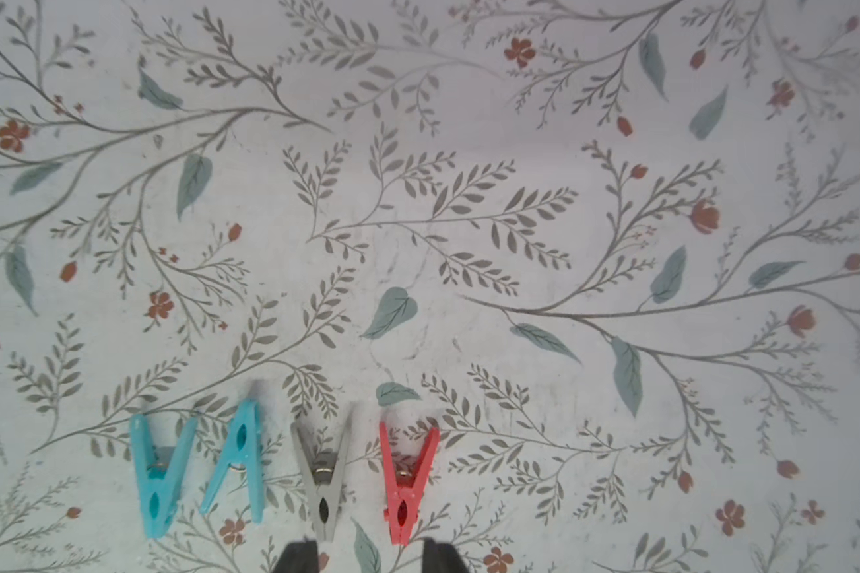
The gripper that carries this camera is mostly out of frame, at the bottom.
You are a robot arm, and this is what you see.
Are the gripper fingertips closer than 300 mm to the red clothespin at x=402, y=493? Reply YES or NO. YES.
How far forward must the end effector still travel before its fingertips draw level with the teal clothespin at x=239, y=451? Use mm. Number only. 107
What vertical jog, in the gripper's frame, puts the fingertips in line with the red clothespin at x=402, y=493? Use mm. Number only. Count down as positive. 86
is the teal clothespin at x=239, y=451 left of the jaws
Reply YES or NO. YES.
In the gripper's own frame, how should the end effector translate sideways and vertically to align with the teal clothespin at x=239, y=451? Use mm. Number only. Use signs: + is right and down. [-66, 66]
